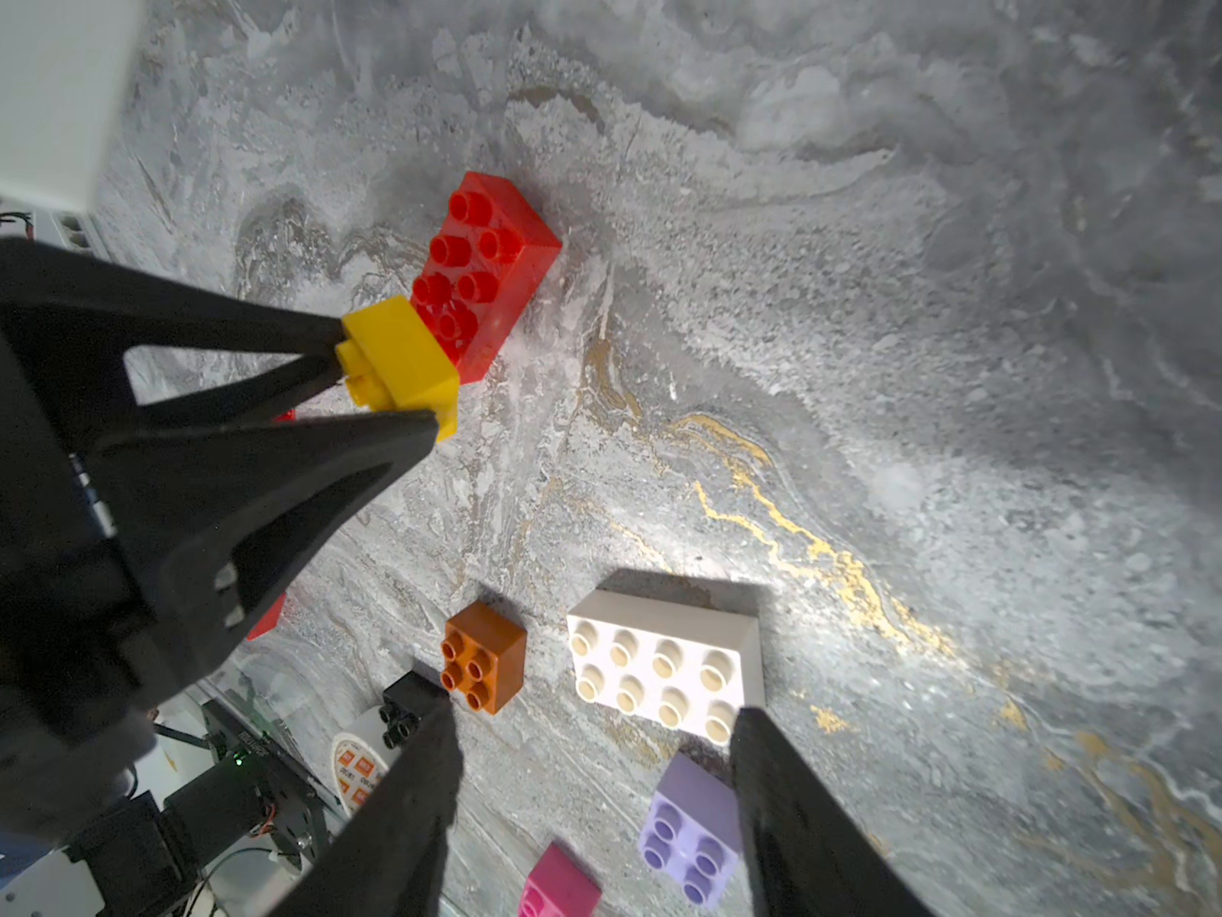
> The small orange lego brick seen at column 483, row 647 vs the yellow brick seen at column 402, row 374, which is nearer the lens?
The yellow brick.
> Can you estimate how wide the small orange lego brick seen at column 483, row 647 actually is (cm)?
4.0 centimetres.
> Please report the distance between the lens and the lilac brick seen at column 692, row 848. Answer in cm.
17.7 centimetres.
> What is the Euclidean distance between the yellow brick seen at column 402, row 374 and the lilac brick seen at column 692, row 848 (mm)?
176 millimetres.
